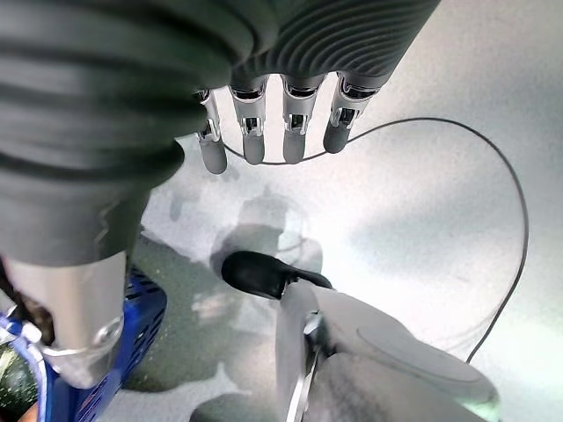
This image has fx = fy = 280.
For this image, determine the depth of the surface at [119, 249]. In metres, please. 0.061 m
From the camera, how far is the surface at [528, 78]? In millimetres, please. 548 mm
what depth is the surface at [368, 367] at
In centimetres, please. 14.5 cm
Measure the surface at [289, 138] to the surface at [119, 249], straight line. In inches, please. 5.1 in
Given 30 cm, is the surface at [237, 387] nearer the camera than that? no
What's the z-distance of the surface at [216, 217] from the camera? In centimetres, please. 51.8 cm
